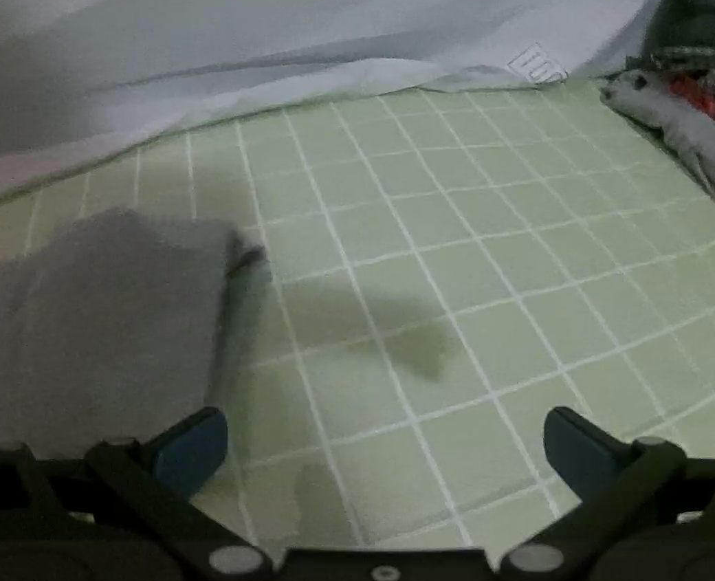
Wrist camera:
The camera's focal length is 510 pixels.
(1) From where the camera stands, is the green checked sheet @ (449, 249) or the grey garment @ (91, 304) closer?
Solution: grey garment
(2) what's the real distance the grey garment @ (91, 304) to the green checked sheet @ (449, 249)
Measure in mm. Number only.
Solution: 192
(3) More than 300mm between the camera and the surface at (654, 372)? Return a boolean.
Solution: false
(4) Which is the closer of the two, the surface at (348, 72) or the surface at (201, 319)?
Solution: surface at (201, 319)
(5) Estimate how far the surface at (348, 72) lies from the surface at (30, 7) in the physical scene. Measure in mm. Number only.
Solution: 246
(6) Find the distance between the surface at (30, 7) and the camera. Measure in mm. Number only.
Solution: 245
